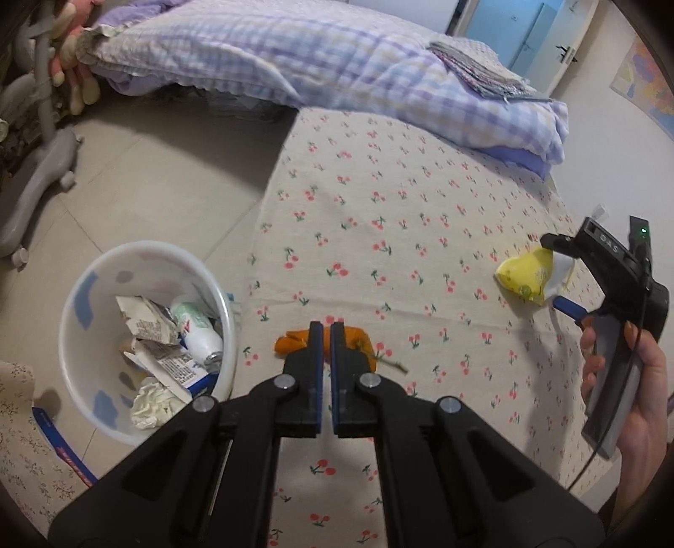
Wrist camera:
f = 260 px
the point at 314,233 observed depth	0.235 meters
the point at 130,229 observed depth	0.524 meters
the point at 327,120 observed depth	0.332 meters
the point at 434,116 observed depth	0.339 meters
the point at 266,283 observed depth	0.206 meters
